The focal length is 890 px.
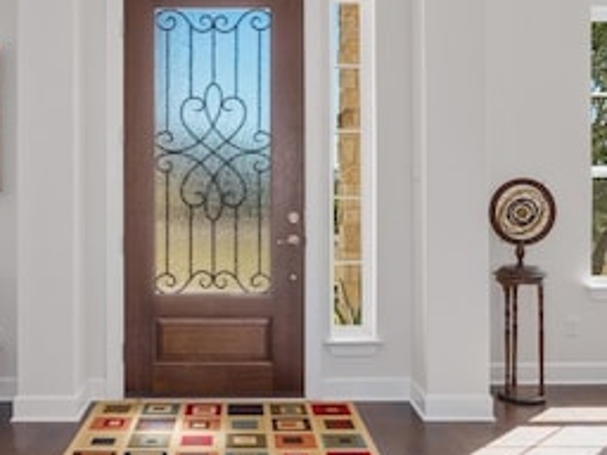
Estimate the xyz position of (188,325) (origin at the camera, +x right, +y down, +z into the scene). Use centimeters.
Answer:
(-66, 56, 506)

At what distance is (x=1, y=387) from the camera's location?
500 centimetres

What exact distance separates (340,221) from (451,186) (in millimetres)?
803

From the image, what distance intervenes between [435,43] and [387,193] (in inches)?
35.3

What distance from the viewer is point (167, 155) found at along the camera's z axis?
503 cm

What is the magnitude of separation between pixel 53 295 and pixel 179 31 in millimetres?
1642

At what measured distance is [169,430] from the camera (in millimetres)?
4389

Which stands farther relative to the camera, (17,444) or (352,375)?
(352,375)

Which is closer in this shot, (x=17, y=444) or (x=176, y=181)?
(x=17, y=444)

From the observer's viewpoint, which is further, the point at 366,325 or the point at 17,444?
the point at 366,325

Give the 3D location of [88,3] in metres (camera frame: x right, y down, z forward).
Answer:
(-1.21, -1.26, 4.90)

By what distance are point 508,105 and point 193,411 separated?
258 cm

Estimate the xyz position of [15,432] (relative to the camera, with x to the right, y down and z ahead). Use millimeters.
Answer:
(-1438, 1019, 4372)

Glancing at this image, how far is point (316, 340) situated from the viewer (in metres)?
5.08

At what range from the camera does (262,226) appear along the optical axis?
508cm

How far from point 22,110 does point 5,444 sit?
1697 mm

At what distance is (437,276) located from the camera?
4.77 metres

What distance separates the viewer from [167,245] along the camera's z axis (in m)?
5.05

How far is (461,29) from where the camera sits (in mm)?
4706

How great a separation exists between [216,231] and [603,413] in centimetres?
229

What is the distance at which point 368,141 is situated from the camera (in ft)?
17.2
